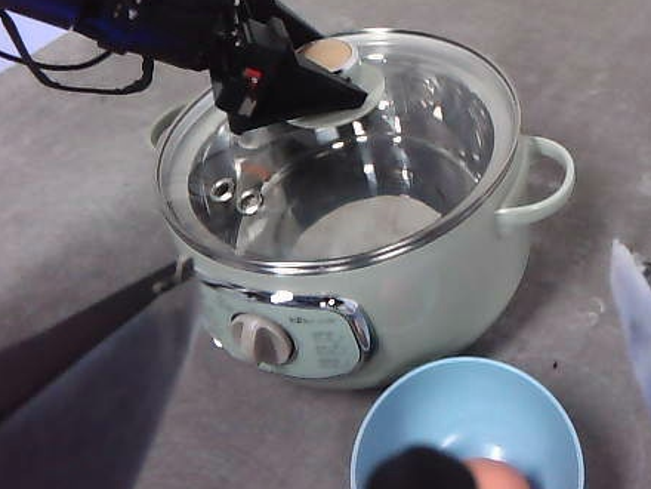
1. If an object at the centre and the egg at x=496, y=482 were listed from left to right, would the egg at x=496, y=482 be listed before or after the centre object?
after
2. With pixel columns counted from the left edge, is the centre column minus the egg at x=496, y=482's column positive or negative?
negative
